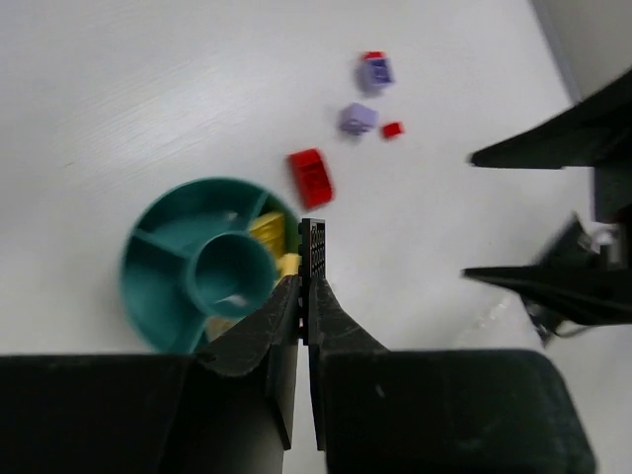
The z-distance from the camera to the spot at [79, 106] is 33 cm.
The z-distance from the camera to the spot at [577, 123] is 21 cm.
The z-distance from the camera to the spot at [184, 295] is 33 cm.
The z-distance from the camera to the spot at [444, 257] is 52 cm.
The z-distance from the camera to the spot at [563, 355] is 63 cm.
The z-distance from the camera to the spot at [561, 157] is 24 cm.
